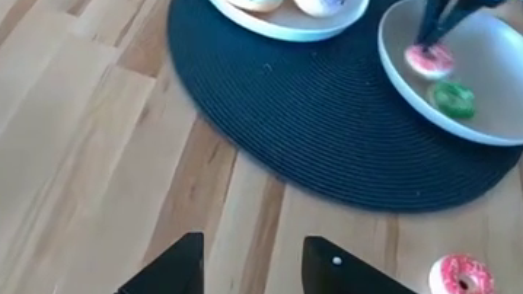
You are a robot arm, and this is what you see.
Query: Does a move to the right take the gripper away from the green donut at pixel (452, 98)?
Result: No
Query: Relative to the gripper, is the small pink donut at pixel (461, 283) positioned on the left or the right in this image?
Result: right
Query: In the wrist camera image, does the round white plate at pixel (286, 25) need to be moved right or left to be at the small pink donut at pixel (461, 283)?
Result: right
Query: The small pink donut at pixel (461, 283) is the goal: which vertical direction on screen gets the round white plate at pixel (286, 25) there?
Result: down
